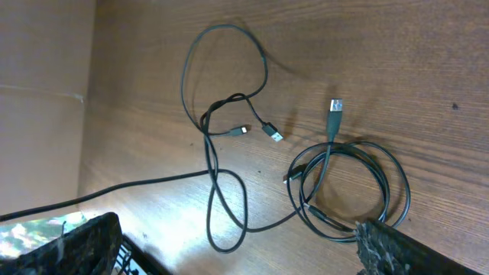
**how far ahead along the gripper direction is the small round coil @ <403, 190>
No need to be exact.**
13 centimeters

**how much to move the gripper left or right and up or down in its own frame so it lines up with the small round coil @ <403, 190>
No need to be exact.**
right by 16 centimeters and down by 8 centimeters

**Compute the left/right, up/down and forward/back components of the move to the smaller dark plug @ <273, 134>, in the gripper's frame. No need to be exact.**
right by 4 centimeters, down by 7 centimeters and forward by 24 centimeters

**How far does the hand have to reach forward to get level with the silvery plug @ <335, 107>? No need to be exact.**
19 centimeters

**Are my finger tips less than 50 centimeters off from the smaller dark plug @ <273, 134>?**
yes

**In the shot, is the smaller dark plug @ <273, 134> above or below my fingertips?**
above

